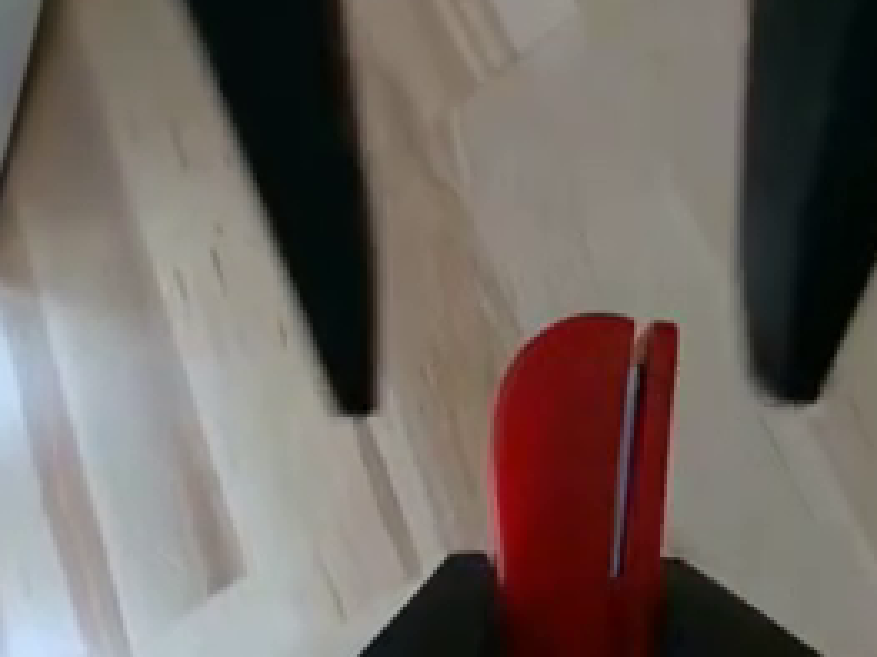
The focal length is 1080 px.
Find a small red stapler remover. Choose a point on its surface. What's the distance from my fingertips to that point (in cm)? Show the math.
Where the fingertips would meet: pixel (581, 628), depth ≈ 11.0 cm
Small red stapler remover: pixel (571, 511), depth ≈ 9.5 cm
Ahead = object depth − fingertip depth = 9.5 − 11.0 = -1.5 cm
Right of the fingertips ≈ -0.2 cm
Down from the fingertips ≈ -1.3 cm
Total distance = √(ahead² + right² + down²) = √((-1.5)² + (-0.2)² + (-1.3)²) = 2.0 cm
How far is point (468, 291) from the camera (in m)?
0.24
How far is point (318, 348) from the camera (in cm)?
9.0
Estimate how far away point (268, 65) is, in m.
0.08
